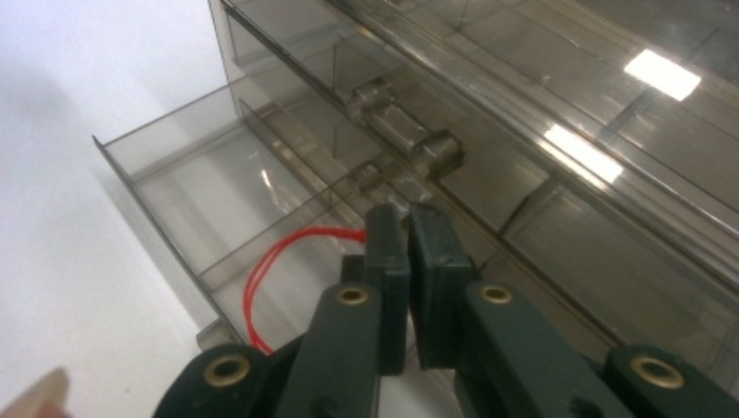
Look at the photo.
At what distance from the camera does the point at <454, 128> appear? Tell me briefly.
Approximately 9.5 cm.
At what distance from the camera does the point at <605, 326> appear? Tell me briefly.
Approximately 9.0 cm.
At what distance from the camera does the point at <51, 168> appear? Tell me briefly.
Approximately 18.8 cm.
